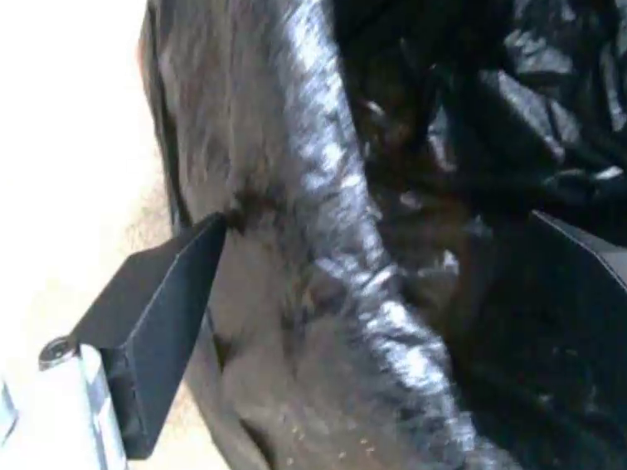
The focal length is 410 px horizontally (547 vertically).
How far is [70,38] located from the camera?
1.054 feet

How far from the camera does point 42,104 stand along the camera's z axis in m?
0.307

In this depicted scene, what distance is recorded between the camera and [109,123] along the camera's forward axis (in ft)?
1.055

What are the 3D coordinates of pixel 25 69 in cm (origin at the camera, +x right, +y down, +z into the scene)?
(-21.0, -9.1, 30.7)

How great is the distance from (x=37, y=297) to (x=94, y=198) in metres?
0.062

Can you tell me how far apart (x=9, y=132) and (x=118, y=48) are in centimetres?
8.9

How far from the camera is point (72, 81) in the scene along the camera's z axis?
31.7 centimetres

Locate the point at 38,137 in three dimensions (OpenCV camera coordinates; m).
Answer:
(-0.198, -0.053, 0.303)

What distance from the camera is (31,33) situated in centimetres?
31.2

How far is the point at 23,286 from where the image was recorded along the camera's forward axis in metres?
0.286

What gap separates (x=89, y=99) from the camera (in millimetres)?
319

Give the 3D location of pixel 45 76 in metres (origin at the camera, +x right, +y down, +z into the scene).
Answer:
(-0.199, -0.088, 0.311)

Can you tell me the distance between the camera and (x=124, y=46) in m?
0.335

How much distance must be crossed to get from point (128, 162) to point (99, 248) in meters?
0.054

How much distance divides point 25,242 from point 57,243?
1.9cm

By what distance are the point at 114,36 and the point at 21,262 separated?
147mm

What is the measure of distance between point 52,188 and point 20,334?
0.254 ft

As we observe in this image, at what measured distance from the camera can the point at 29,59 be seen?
30.9cm
